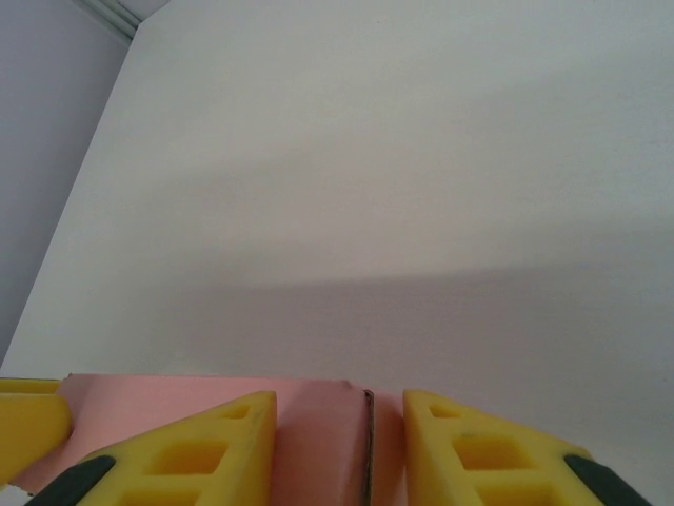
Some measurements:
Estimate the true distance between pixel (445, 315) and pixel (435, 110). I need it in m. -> Around 0.113 metres.
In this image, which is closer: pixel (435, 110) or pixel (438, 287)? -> That's pixel (438, 287).
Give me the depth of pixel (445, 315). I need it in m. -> Close to 0.180 metres.
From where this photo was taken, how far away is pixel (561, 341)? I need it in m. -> The depth is 0.150 metres.
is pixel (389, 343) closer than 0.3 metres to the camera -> yes
